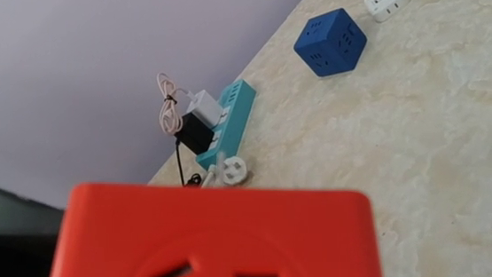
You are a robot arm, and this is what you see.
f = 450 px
In standard image pixel coordinates, would the check x(the red cube socket at pixel 138,244) > x(the blue cube socket at pixel 331,42) pass?
(1) no
(2) yes
Answer: 1
If the photo is cropped starting at the upper edge, would the red cube socket at pixel 138,244 be removed before the blue cube socket at pixel 331,42?
(1) no
(2) yes
Answer: 1
From the viewpoint of someone facing the lens, which side is the teal power strip at pixel 237,98 on when compared to the red cube socket at pixel 138,244, left or right?
(1) left
(2) right
Answer: 1
Of the teal power strip at pixel 237,98 or the blue cube socket at pixel 331,42, which would a right-moving sweep hit last?
(1) the teal power strip
(2) the blue cube socket
Answer: 2
If y increases upward from the bottom of the image, is the y of the red cube socket at pixel 138,244 minus the y of the teal power strip at pixel 237,98 negative or positive?
(1) negative
(2) positive
Answer: 1
